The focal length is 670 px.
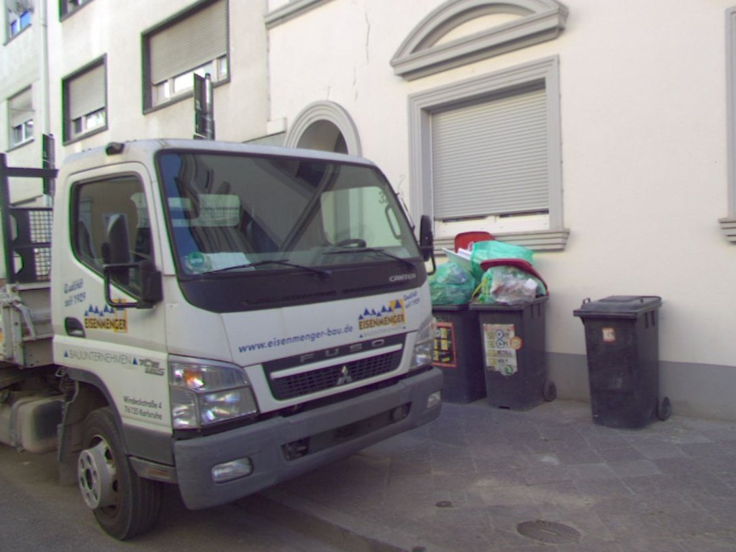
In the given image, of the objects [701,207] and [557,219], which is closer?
[701,207]

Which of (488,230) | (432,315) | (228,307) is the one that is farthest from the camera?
(488,230)

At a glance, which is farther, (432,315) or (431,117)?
(431,117)

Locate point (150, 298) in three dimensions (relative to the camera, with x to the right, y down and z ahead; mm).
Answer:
(-1033, 103, 3432)

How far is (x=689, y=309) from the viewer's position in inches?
213

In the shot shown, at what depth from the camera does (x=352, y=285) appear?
13.3 feet

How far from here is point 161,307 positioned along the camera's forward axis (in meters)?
3.43

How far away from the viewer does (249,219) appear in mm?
5416

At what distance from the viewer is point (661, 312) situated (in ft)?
18.0

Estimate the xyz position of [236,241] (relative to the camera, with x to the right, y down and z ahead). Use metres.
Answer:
(-0.80, -0.21, 4.33)

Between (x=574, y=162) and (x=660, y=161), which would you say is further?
(x=574, y=162)

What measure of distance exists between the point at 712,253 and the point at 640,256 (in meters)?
0.64

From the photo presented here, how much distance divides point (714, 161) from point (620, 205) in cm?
92

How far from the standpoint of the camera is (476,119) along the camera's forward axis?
24.3 feet

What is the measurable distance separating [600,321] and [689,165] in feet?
5.01

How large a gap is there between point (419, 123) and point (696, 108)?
336 cm

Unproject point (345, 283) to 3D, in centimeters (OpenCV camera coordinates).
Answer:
(-12, 4, 397)

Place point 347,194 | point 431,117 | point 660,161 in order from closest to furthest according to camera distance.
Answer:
point 347,194, point 660,161, point 431,117

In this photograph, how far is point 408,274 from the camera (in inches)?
173

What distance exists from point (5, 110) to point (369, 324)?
19181mm

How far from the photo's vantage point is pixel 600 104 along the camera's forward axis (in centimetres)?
604

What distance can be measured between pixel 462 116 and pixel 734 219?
344cm

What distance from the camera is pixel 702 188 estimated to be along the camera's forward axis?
5.33 metres
